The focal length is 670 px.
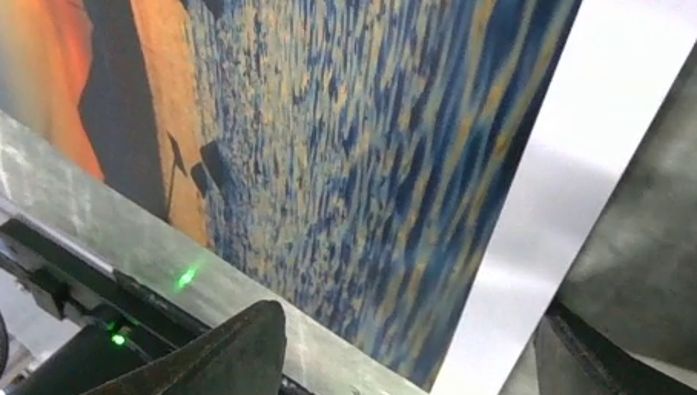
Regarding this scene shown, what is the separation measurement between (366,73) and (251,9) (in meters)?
0.029

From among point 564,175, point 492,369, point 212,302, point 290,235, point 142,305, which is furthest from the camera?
point 142,305

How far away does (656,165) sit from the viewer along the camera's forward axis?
104 mm

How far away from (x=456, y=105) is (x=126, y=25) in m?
0.096

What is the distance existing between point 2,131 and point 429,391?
208mm

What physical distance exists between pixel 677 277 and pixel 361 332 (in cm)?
11.3

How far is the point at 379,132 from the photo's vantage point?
142 millimetres

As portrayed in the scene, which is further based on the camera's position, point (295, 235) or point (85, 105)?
point (85, 105)

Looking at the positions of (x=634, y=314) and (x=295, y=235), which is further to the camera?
(x=295, y=235)

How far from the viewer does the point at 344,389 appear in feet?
0.822

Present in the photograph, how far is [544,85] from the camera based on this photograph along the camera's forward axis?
10.8cm

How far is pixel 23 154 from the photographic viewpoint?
0.294m

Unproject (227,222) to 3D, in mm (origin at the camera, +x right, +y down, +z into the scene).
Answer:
(-37, 8, 216)

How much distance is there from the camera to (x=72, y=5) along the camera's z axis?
0.619 feet

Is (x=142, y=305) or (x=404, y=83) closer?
(x=404, y=83)

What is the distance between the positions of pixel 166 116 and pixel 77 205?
12.2cm

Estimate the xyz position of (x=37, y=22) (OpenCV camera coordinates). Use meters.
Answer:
(-0.089, -0.050, 0.208)

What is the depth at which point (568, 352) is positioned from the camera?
0.106 meters

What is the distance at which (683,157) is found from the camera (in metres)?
0.100

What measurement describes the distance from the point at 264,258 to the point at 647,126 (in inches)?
5.53

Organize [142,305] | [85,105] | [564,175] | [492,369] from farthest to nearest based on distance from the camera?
[142,305] → [85,105] → [492,369] → [564,175]

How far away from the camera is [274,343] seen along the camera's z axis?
14.1cm

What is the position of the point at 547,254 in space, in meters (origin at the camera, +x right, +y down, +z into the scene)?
(0.041, 0.012, 0.133)
